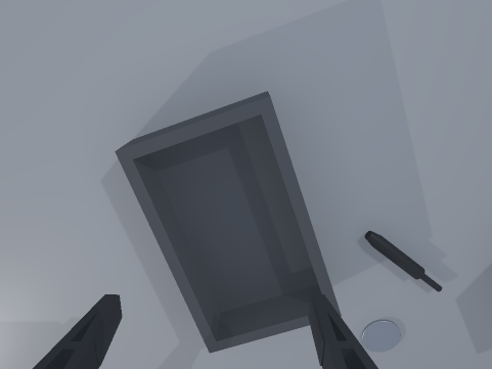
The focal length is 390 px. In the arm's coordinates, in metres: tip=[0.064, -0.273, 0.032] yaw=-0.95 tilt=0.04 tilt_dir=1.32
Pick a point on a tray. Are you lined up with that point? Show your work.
Tray: pixel (230, 221)
Going straight down, the gripper lands at: (227, 223)
Error right in the image ≈ 0.003 m
Error up in the image ≈ 0.002 m
Image right, in the arm's axes = (cos(yaw), sin(yaw)) = (cos(-0.95), sin(-0.95)) = (0.582, -0.813)
Image up, in the arm's axes = (-sin(yaw), cos(yaw)) = (0.813, 0.582)
Move = error right × image right + error up × image up = 0.003 × (0.582, -0.813) + 0.002 × (0.813, 0.582) = (0.003, -0.001) m
New position = tip + move = (0.064, -0.273) + (0.003, -0.001) = (0.067, -0.274) m
Distance to move = √(0.003² + (-0.001)²) = 0.003 m
Lined up (within 0.02 m)? 0.003 < 0.02, so yes
